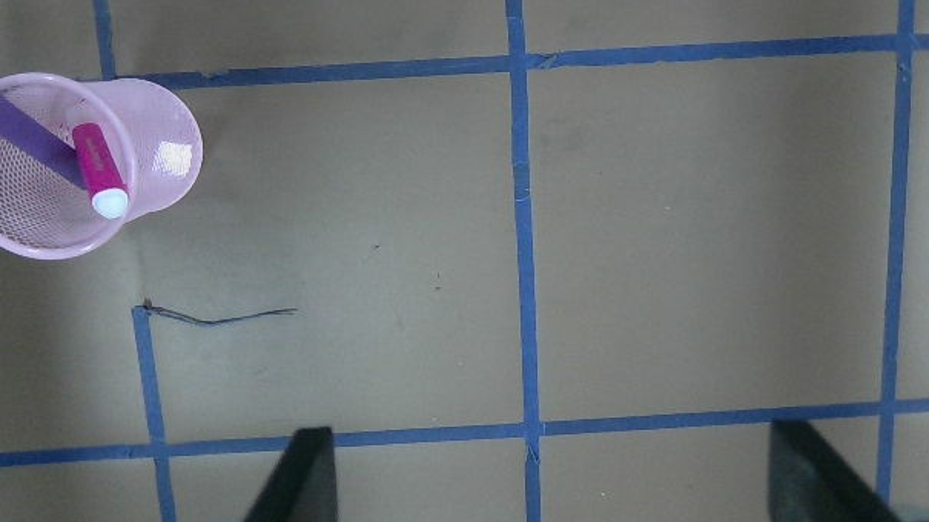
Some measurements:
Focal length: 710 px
vertical offset, wrist-cam image, gripper line to the pink pen at <108, 191>
Measure in millimeters. Leave out the unit. Count down as positive.
-35
If the hand keeps moving straight where it points, how far until the fingertips are level with the pink pen at <108, 191>, in millimeters? Leave out the unit.
171
Is the pink pen at <108, 191> leftward or rightward of the gripper?
left
